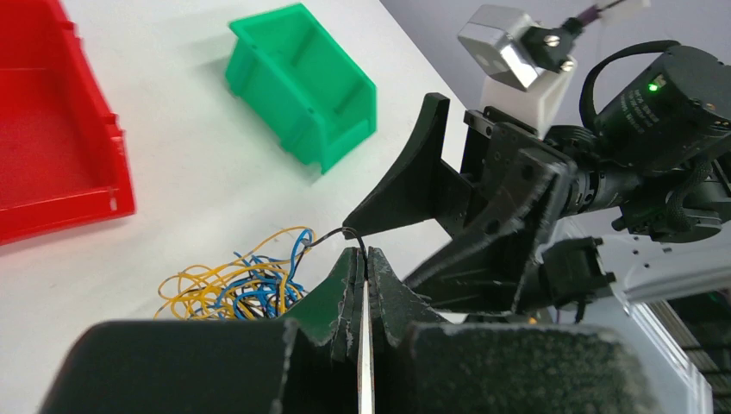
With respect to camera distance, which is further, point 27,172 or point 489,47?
point 27,172

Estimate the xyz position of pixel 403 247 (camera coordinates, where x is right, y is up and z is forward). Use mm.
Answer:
(44, -48, 490)

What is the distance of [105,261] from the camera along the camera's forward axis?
302mm

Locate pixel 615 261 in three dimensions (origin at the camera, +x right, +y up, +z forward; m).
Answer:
(0.301, -0.062, 0.454)

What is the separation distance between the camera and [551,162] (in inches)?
7.16

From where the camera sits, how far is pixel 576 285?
1.583 feet

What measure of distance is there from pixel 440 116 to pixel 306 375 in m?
0.244

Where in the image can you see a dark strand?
(362, 249)

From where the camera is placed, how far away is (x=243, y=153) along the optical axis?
0.417 metres

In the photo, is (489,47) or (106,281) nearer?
(489,47)

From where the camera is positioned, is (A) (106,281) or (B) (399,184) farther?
(A) (106,281)

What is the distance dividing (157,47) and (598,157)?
1.471ft

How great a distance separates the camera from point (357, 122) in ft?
1.648

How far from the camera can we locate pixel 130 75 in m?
0.381

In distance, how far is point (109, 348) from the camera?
32 millimetres

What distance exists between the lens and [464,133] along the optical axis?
68.9 cm

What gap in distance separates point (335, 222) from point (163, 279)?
7.59 inches

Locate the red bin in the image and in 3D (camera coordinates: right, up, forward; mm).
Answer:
(52, 147), at (-271, 54, 314)

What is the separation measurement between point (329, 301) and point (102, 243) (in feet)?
0.996
